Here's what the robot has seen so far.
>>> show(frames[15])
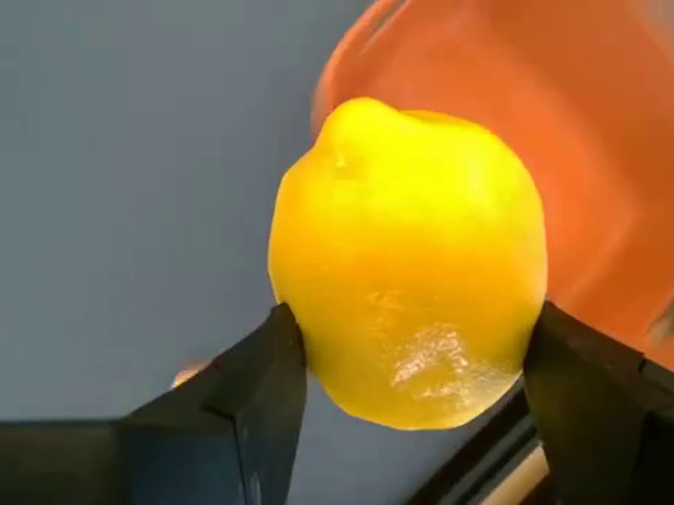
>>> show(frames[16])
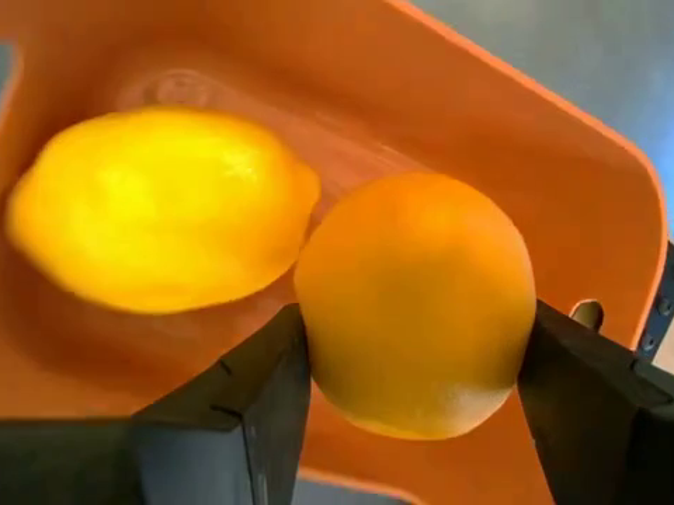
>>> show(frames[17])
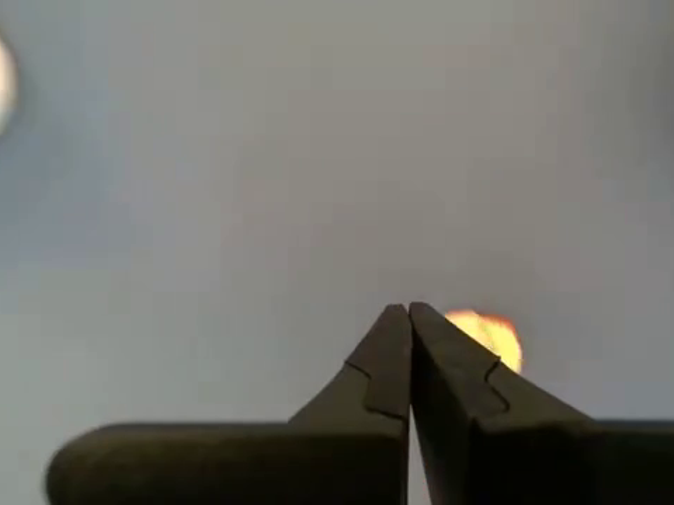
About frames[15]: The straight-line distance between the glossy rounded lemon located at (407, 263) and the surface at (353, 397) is 3.4 centimetres.
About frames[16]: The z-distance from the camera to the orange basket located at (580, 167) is 15.2 centimetres.
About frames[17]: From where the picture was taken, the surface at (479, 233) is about 15.1 centimetres away.
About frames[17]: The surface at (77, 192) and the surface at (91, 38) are 5.5 centimetres apart.
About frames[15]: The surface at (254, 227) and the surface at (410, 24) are 13.4 centimetres apart.
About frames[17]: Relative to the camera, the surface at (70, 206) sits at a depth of 16.5 centimetres.
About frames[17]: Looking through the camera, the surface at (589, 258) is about 14.7 centimetres away.
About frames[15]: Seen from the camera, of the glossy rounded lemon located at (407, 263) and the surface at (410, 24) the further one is the surface at (410, 24).
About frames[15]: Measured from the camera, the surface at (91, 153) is 22.5 centimetres away.
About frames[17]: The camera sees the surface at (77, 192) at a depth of 16.5 centimetres.
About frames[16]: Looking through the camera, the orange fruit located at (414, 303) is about 8.4 centimetres away.
